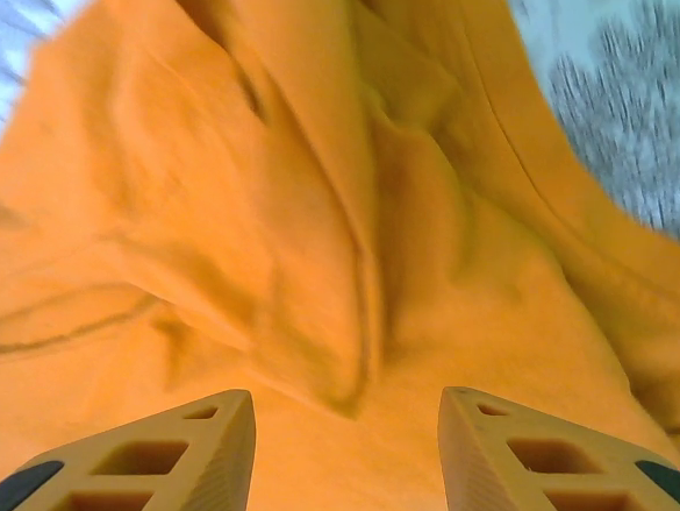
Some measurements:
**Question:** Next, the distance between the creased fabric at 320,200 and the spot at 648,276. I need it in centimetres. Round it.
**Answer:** 11 centimeters

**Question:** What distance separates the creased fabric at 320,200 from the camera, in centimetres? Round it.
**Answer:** 16 centimeters

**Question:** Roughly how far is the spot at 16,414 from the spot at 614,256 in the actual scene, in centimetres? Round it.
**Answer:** 39 centimeters

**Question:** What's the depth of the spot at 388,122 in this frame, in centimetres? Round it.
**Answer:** 16 centimeters

